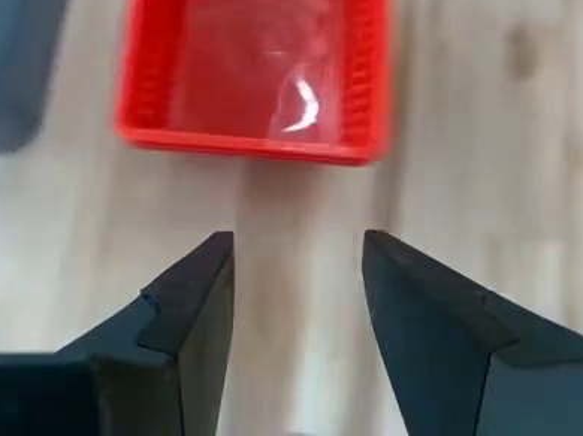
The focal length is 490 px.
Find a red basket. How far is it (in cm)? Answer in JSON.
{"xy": [259, 69], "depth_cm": 27.5}
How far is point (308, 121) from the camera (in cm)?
27.1
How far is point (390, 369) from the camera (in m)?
0.091
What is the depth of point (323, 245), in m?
0.262
